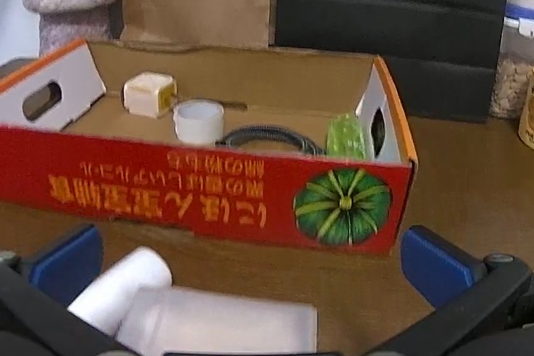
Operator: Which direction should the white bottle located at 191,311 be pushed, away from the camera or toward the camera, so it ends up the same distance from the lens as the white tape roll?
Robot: away from the camera
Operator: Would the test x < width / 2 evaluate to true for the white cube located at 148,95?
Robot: yes
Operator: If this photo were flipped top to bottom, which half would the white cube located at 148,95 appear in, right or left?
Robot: left
